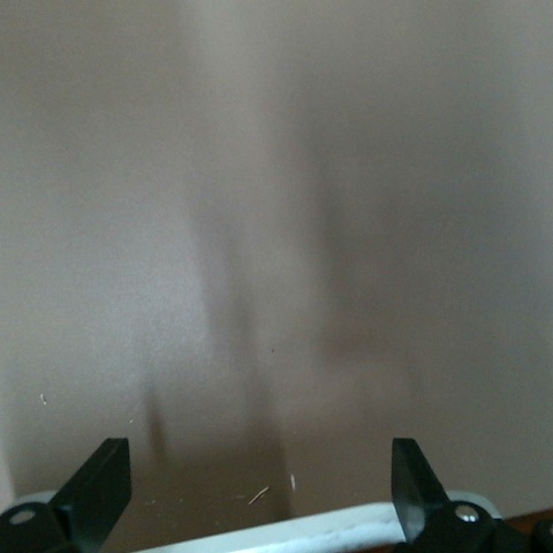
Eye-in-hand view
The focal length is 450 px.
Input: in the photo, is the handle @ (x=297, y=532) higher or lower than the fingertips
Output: Lower
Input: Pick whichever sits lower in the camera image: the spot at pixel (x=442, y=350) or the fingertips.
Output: The fingertips
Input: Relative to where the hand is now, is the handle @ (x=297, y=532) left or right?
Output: Right
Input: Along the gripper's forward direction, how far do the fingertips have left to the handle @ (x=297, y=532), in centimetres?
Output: 2.3 centimetres
